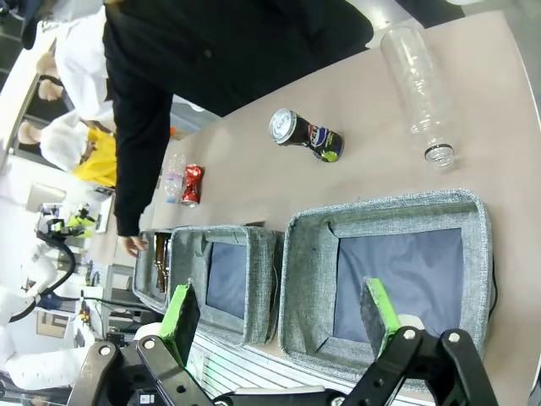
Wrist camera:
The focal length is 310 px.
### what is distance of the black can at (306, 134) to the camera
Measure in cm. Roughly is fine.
48cm

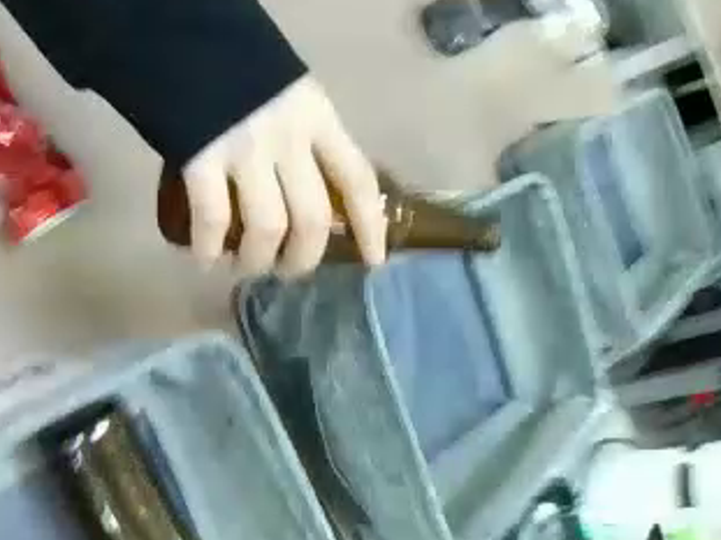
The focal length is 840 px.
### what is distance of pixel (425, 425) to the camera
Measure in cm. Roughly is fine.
65cm

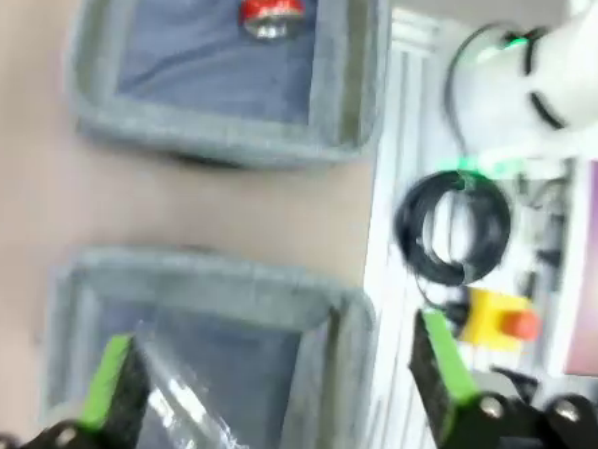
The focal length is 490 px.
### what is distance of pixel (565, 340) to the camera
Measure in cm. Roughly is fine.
61cm

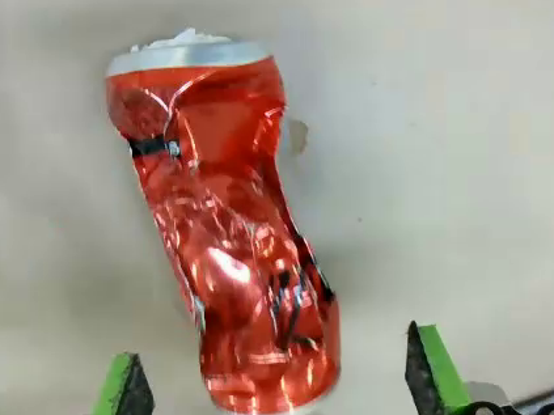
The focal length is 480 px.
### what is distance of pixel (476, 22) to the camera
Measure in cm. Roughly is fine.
18cm

